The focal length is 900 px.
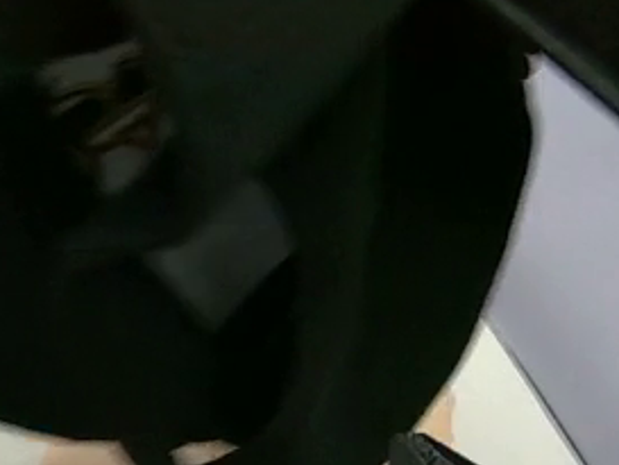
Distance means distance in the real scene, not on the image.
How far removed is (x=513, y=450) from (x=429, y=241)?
0.627 meters

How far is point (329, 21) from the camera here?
5.99 inches

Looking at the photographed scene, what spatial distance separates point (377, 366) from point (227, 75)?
0.107 metres

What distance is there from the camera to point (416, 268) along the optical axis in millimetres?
223

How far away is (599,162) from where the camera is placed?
0.867m

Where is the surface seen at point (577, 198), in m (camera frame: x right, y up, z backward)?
(0.246, 0.029, -0.887)

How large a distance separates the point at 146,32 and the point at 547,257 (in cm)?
82.6

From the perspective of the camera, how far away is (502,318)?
958 mm

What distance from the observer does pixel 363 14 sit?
15.8 centimetres

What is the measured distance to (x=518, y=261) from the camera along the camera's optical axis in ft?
3.080

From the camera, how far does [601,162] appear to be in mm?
865

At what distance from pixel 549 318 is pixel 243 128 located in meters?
0.825

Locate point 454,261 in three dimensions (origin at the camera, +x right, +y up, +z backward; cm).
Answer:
(3.5, -0.8, -22.7)

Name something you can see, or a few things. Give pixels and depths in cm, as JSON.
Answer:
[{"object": "black cap", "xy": [202, 130], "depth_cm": 13.5}]

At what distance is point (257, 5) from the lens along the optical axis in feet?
0.465
